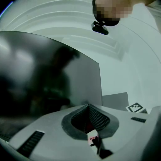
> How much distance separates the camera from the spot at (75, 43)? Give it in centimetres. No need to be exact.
53 cm
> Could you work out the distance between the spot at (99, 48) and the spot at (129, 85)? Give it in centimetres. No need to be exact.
67 cm
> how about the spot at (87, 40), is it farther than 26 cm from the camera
Yes
